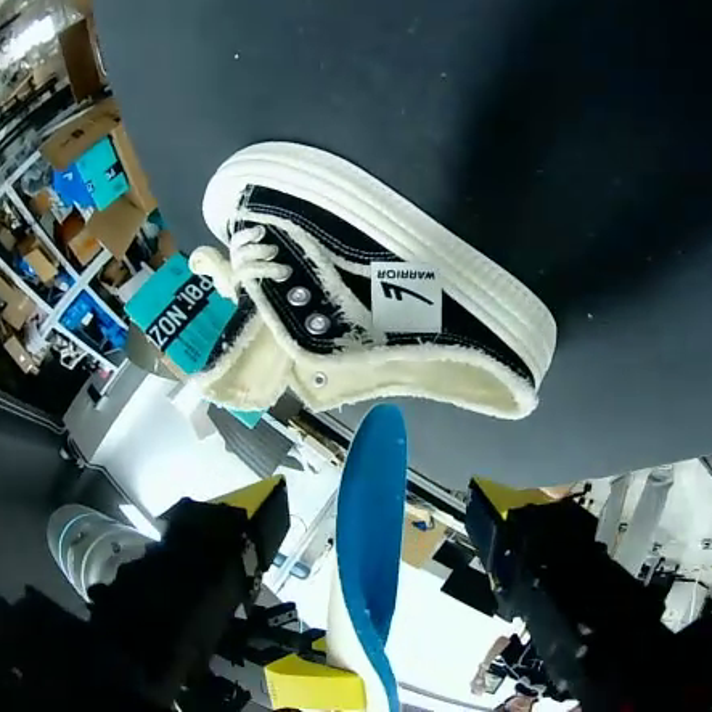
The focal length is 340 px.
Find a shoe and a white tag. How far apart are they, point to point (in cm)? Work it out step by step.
Shoe: pixel (312, 229), depth ≈ 16.2 cm
White tag: pixel (405, 286), depth ≈ 15.1 cm
Offset in the image plane ≈ 5.6 cm
Depth offset = 16.2 - 15.1 = 1.1 cm
Distance = sqrt(offset in the image plane^2 + depth offset^2) = sqrt(5.6^2 + 1.1^2) = 5.7 cm
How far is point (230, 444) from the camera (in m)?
2.855
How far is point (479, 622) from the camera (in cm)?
230.9
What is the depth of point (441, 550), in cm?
260.8
